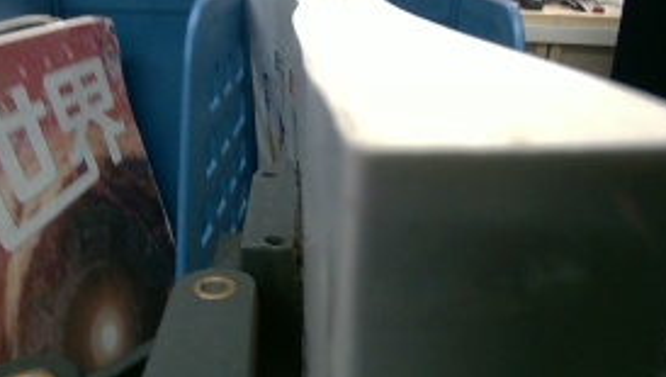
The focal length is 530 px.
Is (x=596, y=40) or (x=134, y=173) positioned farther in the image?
(x=596, y=40)

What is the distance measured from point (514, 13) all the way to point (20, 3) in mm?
170

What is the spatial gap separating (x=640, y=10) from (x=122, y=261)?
1026 mm

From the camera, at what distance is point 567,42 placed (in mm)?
1295

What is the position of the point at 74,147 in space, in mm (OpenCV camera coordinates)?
(-89, -14, 174)

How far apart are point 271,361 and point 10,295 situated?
90 mm

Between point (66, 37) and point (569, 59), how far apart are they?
1350 mm

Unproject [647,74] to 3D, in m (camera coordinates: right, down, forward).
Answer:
(0.578, -0.211, 0.999)

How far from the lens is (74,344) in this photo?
0.16 m

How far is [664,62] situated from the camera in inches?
38.66

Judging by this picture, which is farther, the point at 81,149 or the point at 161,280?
the point at 161,280

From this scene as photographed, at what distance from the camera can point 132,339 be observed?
19.6 centimetres

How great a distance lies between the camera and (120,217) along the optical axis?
0.20 metres

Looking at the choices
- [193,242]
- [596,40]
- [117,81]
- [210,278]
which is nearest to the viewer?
[210,278]

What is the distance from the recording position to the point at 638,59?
3.244 feet

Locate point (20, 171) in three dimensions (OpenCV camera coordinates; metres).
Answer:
(-0.091, -0.005, 0.148)

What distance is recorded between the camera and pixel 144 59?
8.45 inches

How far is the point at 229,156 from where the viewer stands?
0.18 metres

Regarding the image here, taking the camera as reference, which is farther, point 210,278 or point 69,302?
point 69,302

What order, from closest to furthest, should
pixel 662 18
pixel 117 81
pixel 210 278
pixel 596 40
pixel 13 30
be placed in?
pixel 210 278, pixel 13 30, pixel 117 81, pixel 662 18, pixel 596 40

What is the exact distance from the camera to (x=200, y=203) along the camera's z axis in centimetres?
14.7

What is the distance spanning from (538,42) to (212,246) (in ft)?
4.31

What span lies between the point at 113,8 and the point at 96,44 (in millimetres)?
24
